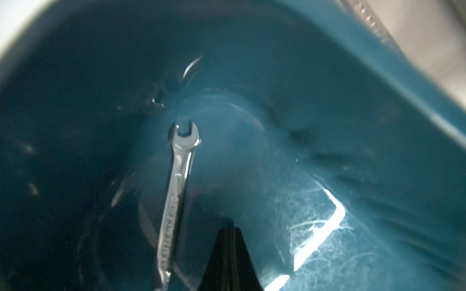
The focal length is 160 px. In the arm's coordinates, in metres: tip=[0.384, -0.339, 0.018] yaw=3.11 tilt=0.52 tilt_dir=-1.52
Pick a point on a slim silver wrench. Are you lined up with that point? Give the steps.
Slim silver wrench: at (180, 181)
Going straight down, the gripper lands at: (231, 234)
Offset right in the image ≈ -0.030 m
Offset up in the image ≈ 0.030 m
Image right, in the arm's axes = (cos(yaw), sin(yaw)) = (cos(3.11), sin(3.11)) = (-1.000, 0.032)
Image up, in the arm's axes = (-sin(yaw), cos(yaw)) = (-0.032, -1.000)
Move = offset right · image right + offset up · image up = -0.030 · (-1.000, 0.032) + 0.030 · (-0.032, -1.000) = (0.029, -0.031) m
Target = tip + move = (0.384, -0.339) + (0.029, -0.031) = (0.413, -0.370) m
Length of the move = √(0.029² + (-0.031)²) = 0.042 m
Lined up (within 0.02 m)? 0.042 ≥ 0.02, so no
